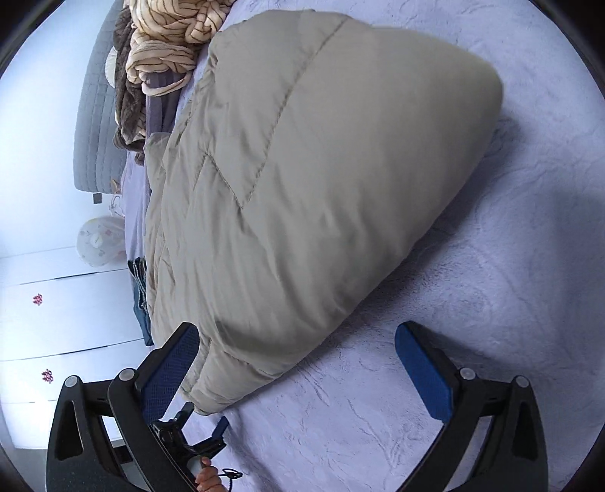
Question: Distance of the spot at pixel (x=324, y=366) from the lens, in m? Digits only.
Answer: 0.151

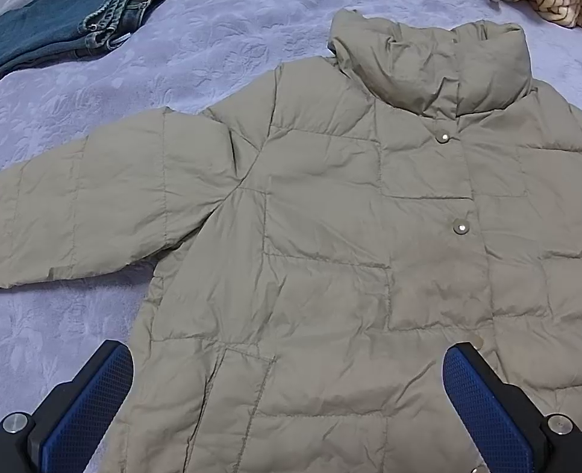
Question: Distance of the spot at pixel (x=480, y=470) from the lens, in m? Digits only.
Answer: 0.201

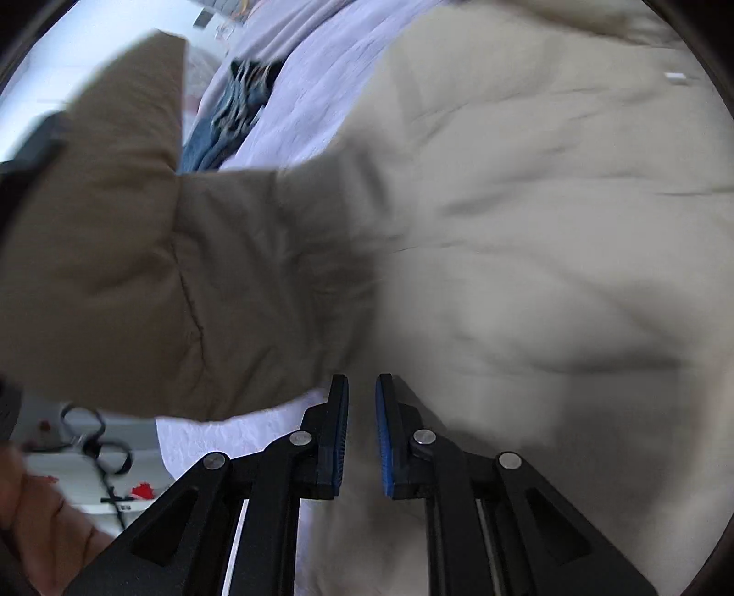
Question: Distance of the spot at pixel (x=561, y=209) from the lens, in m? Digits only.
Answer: 0.080

